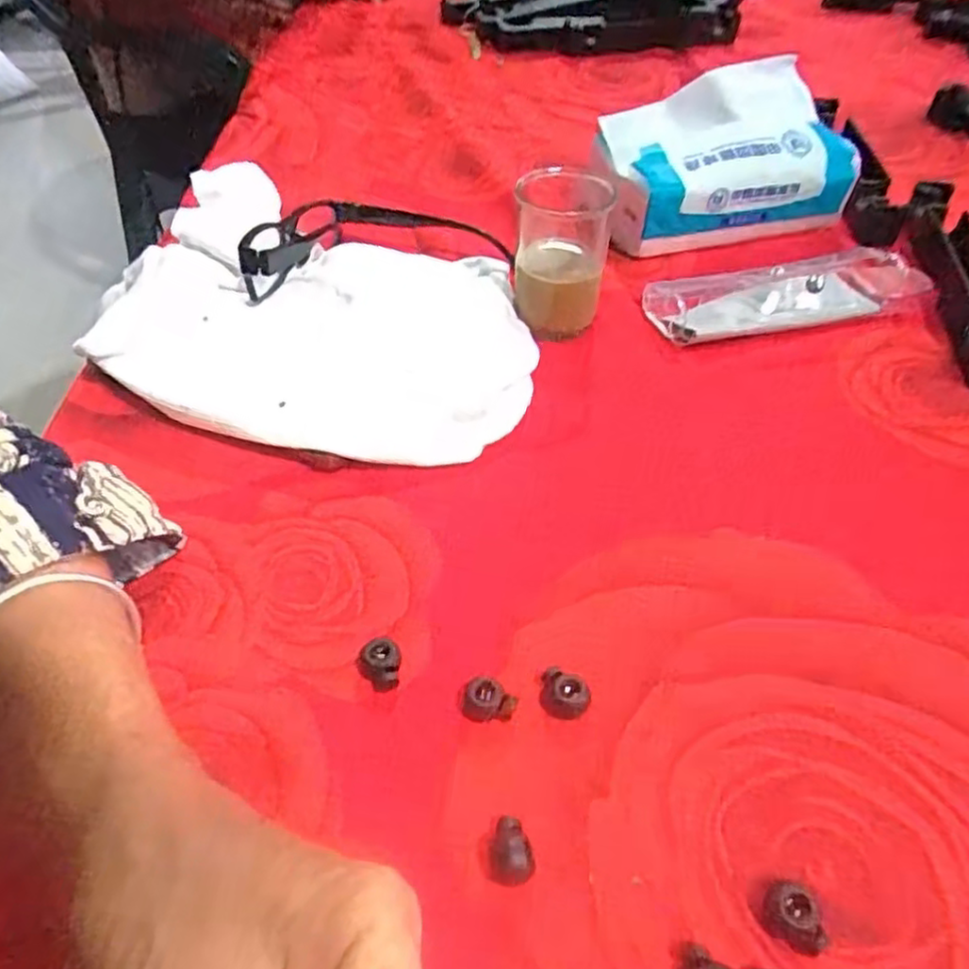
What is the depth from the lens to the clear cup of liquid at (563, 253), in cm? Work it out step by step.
Edge pixels: (562, 165), (560, 340)
Actual size parallel to the image plane ≈ 9.8 cm
Apparent size = √((562 - 560)² + (340 - 165)²) = 175 px
Focal length ≈ 690 px
Depth = focal length × actual size / apparent size = 690 × 9.8 / 175 = 38.6 cm
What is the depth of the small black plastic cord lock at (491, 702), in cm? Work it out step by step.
Edge pixels: (460, 699), (516, 699)
Actual size parallel to the image plane ≈ 2.1 cm
Apparent size = 516 - 460 = 56 px
Depth = focal length × actual size / apparent size = 690 × 2.1 / 56 = 25.9 cm
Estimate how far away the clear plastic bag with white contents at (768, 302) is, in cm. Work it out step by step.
Edge pixels: (646, 319), (922, 272)
Actual size parallel to the image plane ≈ 16.6 cm
Apparent size = √((922 - 646)² + (319 - 272)²) = 280 px
Depth = focal length × actual size / apparent size = 690 × 16.6 / 280 = 40.9 cm
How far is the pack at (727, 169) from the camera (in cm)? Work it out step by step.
Edge pixels: (614, 208), (860, 158)
Actual size parallel to the image plane ≈ 16.9 cm
Apparent size = √((860 - 614)² + (208 - 158)²) = 251 px
Depth = focal length × actual size / apparent size = 690 × 16.9 / 251 = 46.5 cm
